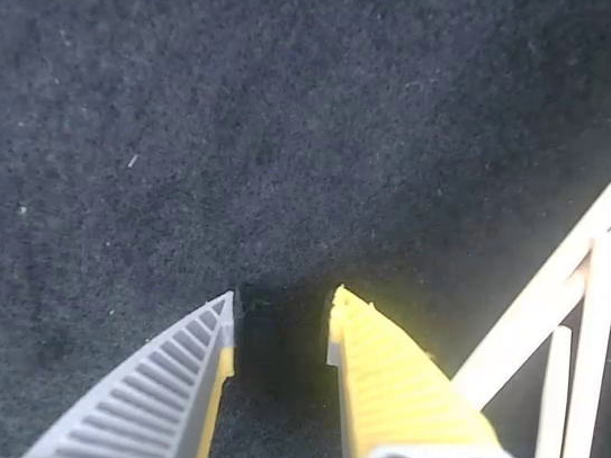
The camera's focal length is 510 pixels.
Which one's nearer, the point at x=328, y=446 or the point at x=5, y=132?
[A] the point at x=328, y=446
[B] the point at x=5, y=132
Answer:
B
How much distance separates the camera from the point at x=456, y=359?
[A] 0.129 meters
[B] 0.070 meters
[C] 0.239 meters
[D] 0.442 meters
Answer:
A
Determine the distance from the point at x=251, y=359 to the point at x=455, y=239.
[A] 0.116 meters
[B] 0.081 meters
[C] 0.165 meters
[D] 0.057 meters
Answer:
D
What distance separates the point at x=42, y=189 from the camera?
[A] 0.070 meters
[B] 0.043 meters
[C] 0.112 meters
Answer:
C
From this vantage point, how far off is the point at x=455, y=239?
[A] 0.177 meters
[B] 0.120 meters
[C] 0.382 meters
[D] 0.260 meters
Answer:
B
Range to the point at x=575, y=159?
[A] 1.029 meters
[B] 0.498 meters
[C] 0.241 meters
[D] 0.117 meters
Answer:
D
